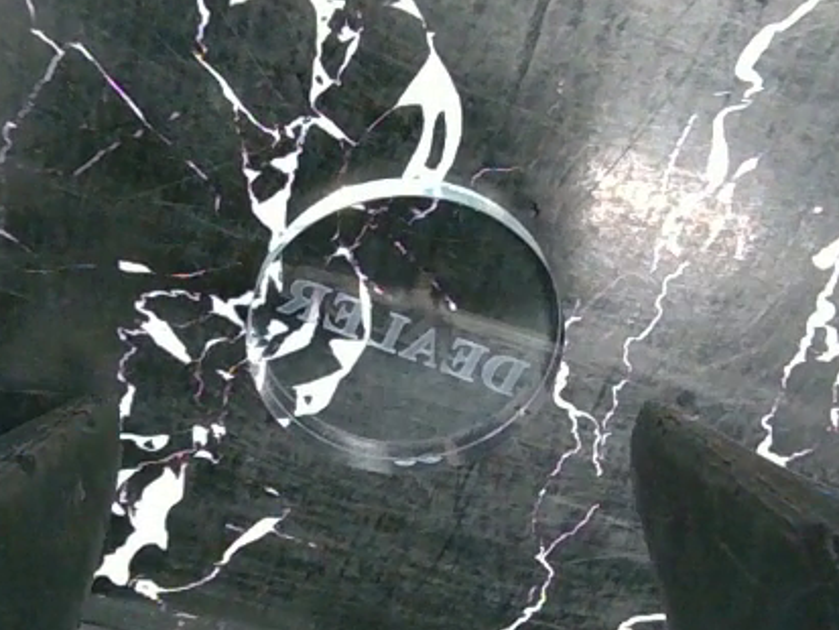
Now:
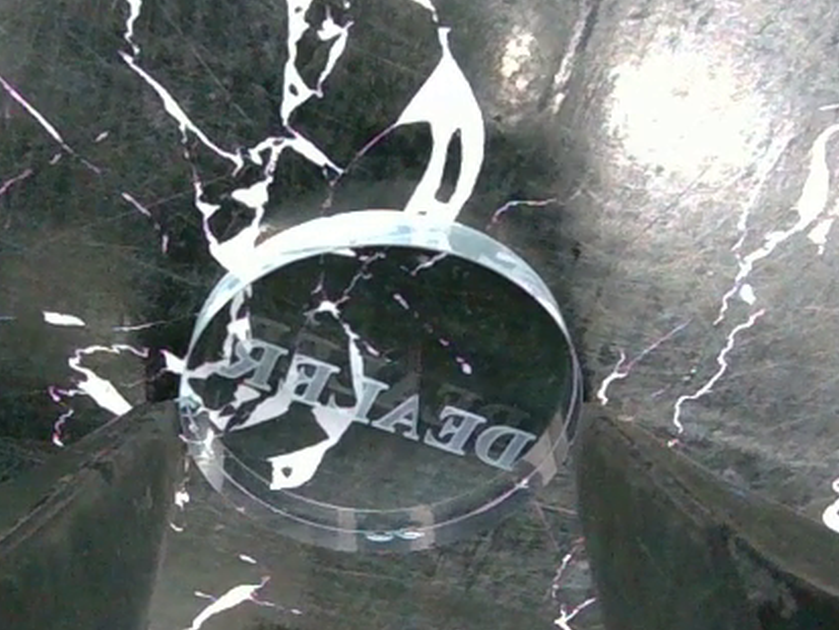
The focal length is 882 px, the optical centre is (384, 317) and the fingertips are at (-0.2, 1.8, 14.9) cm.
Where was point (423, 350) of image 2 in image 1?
[428, 288]
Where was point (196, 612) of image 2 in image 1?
[226, 545]
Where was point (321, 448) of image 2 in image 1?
[336, 377]
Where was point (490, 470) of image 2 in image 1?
[491, 396]
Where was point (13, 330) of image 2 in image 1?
[94, 276]
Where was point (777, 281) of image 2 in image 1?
[696, 236]
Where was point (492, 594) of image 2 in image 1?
[480, 528]
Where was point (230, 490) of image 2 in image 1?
[276, 409]
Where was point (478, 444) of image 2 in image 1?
[484, 371]
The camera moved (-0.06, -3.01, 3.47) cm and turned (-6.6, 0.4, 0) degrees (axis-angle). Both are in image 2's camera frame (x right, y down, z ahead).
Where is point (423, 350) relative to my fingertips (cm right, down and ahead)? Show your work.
Match in image 1: (428, 288)
Lens distortion: small
With the camera's turn undone = (428, 288) rotated by (6.6, -0.4, 0) degrees = (422, 185)
Disparity in y = 185 - 350 = -165 px
Pixels from centre = 185 - 317 = -132 px
Depth = (focal length * move down - pixels from centre * move ahead) / disparity = (882 * (-3.01) - (-132) * 3.47) / (-165) = (-2654.82 - (-458.04)) / (-165) = -2196.78 / (-165) = 13.3 cm
Right of the camera = (x - centre x) * depth / focal length = (423 - 384) * 13.3 / 882 = 0.6 cm
Down from the camera = (y - centre y) * depth / focal length = (350 - 317) * 13.3 / 882 = 0.5 cm
From the fingertips = (right, down, depth) - fingertips = (0.6, 0.5, 13.3) - (-0.2, 1.8, 14.9) = (0.8, -1.3, -1.6) cm
Would the fingertips close on that exact spot? no
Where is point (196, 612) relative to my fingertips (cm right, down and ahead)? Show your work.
Match in image 1: (226, 545)
Lens distortion: small
With the camera's turn undone = (226, 545) rotated by (6.6, -0.4, 0) degrees = (223, 440)
Disparity in y = 440 - 612 = -172 px
Pixels from centre = 440 - 317 = 123 px
Depth = (focal length * move down - pixels from centre * move ahead) / disparity = (882 * (-3.01) - 123 * 3.47) / (-172) = (-2654.82 - 426.81) / (-172) = -3081.63 / (-172) = 17.9 cm
Right of the camera = (x - centre x) * depth / focal length = (196 - 384) * 17.9 / 882 = -3.8 cm
Down from the camera = (y - centre y) * depth / focal length = (612 - 317) * 17.9 / 882 = 6.0 cm
From the fingertips = (right, down, depth) - fingertips = (-3.8, 6.0, 17.9) - (-0.2, 1.8, 14.9) = (-3.6, 4.2, 3.0) cm
Would the fingertips close on that exact spot? no
